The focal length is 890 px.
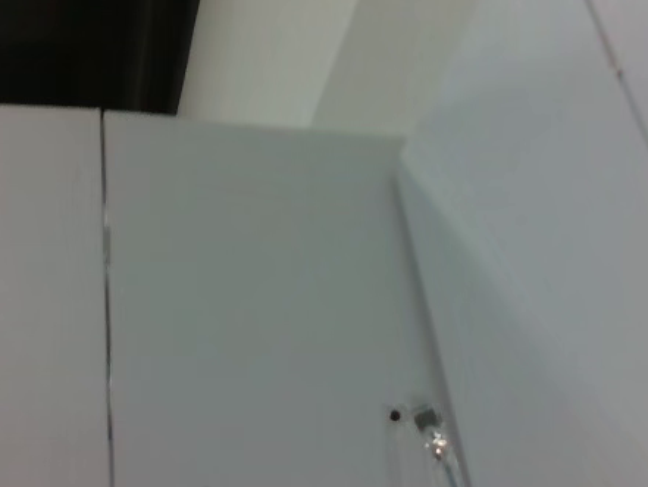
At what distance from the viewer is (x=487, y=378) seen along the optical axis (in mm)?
875

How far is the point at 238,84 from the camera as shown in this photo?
2535 millimetres

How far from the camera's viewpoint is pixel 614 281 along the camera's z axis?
68.5 cm

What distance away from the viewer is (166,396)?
85.7 cm

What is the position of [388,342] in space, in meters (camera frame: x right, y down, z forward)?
(0.070, 0.107, 0.961)

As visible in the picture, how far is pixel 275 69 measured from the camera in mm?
2147

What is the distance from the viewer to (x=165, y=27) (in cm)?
327.3

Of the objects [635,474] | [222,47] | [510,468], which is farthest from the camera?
[222,47]

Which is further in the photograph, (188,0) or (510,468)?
(188,0)

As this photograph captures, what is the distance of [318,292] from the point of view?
97.2cm

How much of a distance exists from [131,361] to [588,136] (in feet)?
1.54

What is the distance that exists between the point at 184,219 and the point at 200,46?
2.28m

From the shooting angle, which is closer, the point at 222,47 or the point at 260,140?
the point at 260,140

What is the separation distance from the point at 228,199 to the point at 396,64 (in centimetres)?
60.0

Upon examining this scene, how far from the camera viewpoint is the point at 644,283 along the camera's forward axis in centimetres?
65.3

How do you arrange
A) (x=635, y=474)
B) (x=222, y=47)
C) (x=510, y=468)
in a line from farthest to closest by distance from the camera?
(x=222, y=47) → (x=510, y=468) → (x=635, y=474)

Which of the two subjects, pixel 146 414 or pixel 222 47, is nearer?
pixel 146 414

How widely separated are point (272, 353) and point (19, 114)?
0.39 meters

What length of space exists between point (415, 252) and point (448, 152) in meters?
0.13

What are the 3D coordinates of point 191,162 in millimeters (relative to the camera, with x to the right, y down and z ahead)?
(-152, -93, 1027)

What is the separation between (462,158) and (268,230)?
229mm

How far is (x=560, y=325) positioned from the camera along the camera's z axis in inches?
29.72

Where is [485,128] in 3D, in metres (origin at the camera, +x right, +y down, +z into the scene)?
(0.158, -0.112, 0.886)
